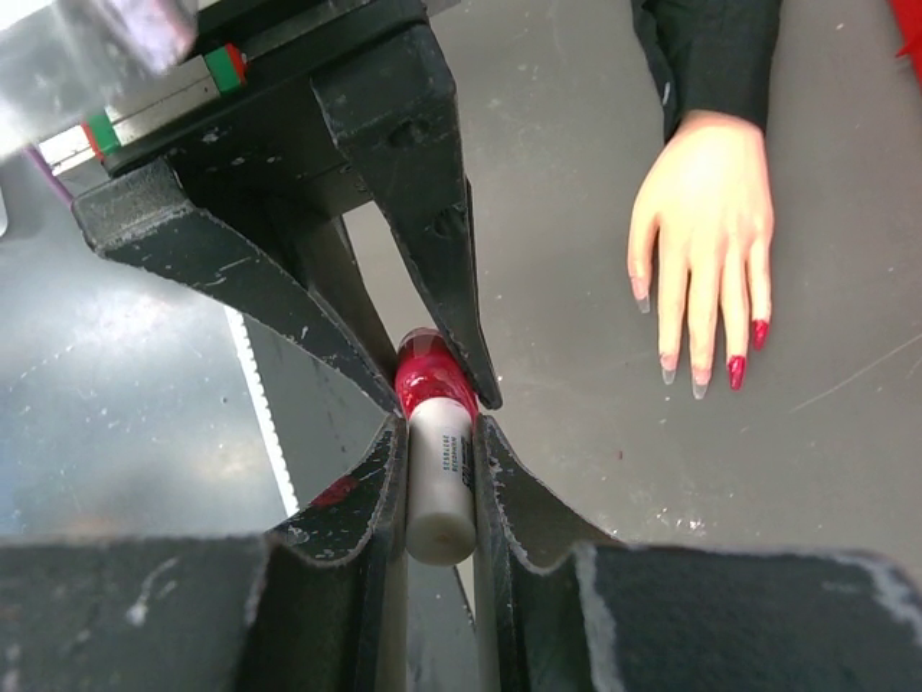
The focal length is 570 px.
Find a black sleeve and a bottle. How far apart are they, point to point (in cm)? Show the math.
Black sleeve: at (709, 49), depth: about 34.2 cm
Bottle: at (437, 397), depth: about 14.7 cm
Gap in the image plane: about 25.2 cm
Depth gap = 34.2 - 14.7 = 19.5 cm
Total distance = sqrt(gap in the image plane^2 + depth gap^2) = sqrt(25.2^2 + 19.5^2) = 31.9 cm
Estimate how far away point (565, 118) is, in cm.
41.7
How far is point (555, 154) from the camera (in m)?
0.420
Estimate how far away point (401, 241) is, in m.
0.128
